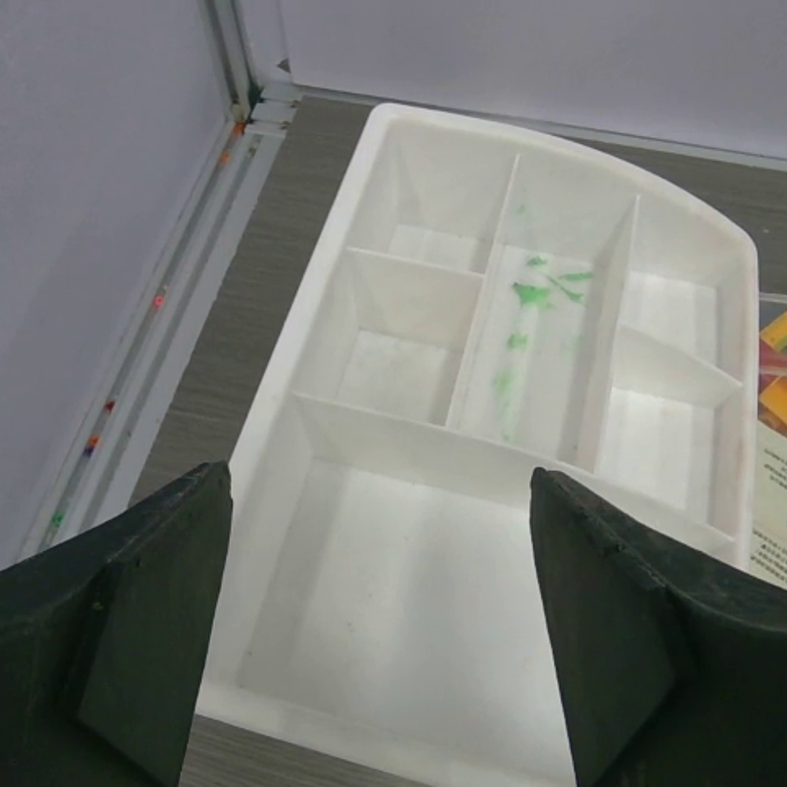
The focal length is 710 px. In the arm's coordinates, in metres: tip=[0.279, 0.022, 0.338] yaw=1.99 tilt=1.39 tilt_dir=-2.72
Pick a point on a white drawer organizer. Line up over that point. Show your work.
White drawer organizer: at (518, 335)
Going straight down, the gripper lands at: (386, 610)
Offset right in the picture ≈ 0.055 m
Offset up in the picture ≈ 0.114 m
Picture right, in the arm's axes = (cos(yaw), sin(yaw)) = (cos(1.99), sin(1.99)) = (-0.407, 0.913)
Picture up, in the arm's axes = (-sin(yaw), cos(yaw)) = (-0.913, -0.407)
Move = offset right · picture right + offset up · picture up = 0.055 · (-0.407, 0.913) + 0.114 · (-0.913, -0.407) = (-0.126, 0.004) m
New position = tip + move = (0.279, 0.022) + (-0.126, 0.004) = (0.153, 0.026) m
Length of the move = √((-0.126)² + 0.004²) = 0.126 m
Lined up before moving (within 0.02 m)? 0.126 ≥ 0.02, so no
